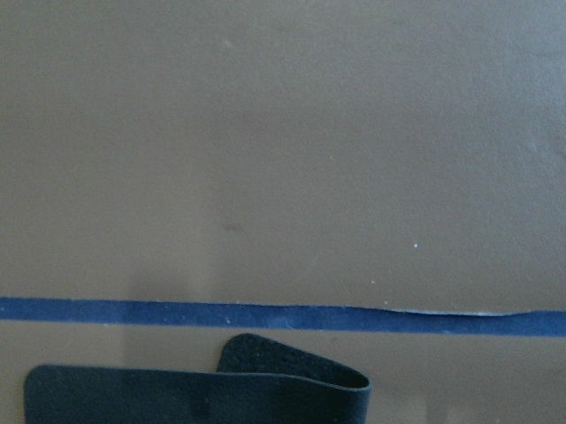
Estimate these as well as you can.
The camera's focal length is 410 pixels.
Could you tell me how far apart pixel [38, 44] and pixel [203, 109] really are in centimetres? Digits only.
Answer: 8.3
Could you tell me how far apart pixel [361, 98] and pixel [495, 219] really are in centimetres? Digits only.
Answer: 7.7
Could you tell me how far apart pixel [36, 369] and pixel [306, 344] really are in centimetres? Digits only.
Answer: 11.6
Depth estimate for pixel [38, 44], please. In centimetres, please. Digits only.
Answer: 18.6
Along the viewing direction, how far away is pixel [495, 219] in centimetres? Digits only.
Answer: 17.3
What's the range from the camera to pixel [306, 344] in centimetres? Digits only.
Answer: 17.8
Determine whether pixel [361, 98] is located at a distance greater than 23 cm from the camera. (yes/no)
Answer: no
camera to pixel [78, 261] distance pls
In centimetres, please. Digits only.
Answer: 18.6
